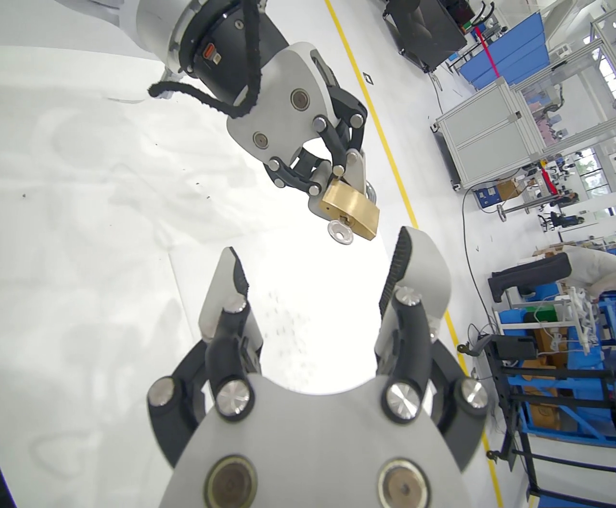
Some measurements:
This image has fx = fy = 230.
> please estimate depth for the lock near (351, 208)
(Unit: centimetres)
It's about 15.7 centimetres away.
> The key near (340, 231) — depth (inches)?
Roughly 6.1 inches from the viewpoint.
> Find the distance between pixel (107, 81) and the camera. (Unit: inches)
Estimated at 11.0 inches.
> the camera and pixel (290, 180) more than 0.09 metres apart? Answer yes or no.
yes
